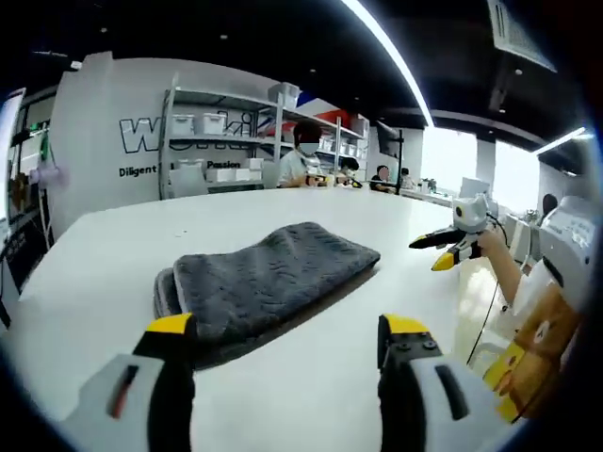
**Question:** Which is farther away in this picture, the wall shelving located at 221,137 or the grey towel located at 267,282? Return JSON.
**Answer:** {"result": "wall shelving"}

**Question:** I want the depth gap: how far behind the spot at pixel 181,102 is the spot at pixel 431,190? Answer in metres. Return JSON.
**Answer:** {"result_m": 1.55}

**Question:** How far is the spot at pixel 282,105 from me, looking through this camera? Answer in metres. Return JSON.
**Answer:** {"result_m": 2.40}

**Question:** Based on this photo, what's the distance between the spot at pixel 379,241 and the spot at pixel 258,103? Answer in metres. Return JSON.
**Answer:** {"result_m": 2.57}

